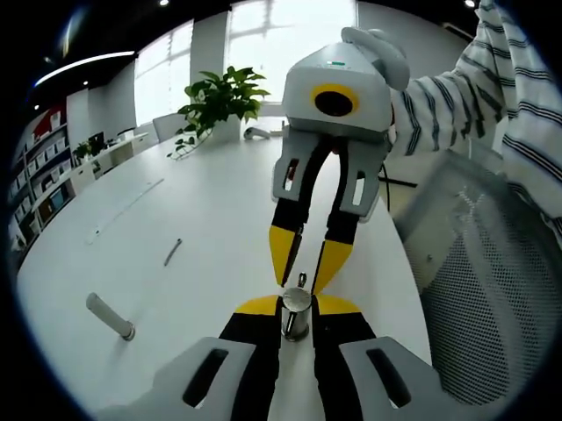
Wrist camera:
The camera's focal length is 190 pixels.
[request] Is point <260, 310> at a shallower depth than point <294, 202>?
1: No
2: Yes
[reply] 2: Yes
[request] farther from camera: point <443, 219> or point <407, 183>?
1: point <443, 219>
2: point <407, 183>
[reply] 2: point <407, 183>
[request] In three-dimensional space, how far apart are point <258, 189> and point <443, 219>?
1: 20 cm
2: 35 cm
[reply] 2: 35 cm
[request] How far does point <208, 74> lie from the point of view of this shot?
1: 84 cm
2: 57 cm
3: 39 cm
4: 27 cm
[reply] 2: 57 cm
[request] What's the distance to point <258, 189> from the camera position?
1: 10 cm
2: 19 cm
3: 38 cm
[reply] 3: 38 cm
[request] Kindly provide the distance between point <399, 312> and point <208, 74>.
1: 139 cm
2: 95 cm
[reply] 2: 95 cm
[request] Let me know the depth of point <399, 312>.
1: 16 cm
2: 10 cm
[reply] 1: 16 cm
